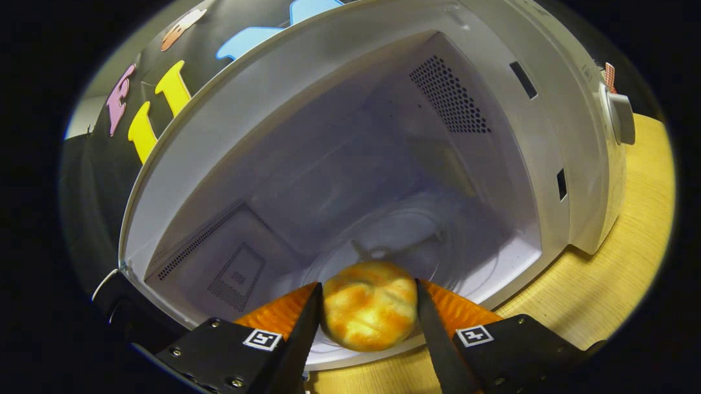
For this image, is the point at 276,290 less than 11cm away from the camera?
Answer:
No
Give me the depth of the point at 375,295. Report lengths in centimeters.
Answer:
About 10.1cm
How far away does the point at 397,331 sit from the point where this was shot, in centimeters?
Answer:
About 8.9cm
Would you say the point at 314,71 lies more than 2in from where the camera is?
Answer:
Yes
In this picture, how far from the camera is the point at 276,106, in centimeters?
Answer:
About 7.6cm
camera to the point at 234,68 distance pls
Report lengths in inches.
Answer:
About 2.6in
